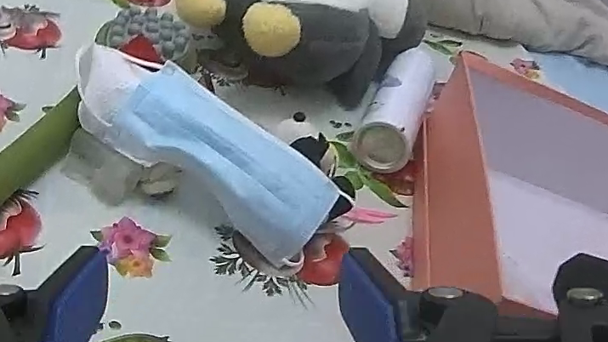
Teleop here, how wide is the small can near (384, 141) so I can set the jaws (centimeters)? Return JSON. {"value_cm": 5.6}
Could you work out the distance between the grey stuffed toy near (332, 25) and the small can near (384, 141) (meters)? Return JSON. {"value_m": 0.124}
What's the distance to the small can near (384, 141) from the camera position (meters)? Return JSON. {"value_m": 0.606}
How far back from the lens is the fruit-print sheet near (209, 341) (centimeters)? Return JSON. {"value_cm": 41.3}
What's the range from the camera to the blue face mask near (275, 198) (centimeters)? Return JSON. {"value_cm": 48.1}
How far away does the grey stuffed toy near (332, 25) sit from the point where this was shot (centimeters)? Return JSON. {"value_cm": 62.0}
